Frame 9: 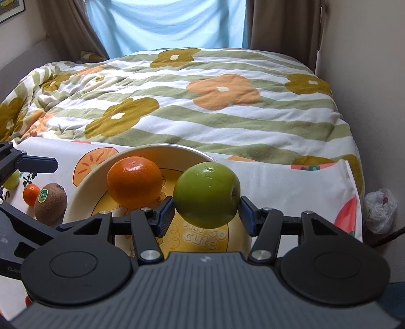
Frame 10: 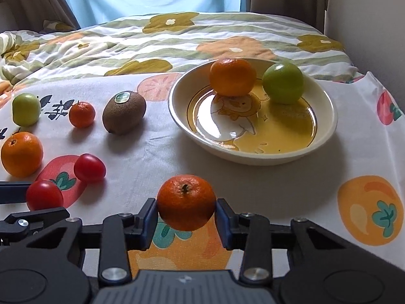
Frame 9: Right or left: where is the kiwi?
left
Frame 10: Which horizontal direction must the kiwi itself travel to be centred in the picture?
right
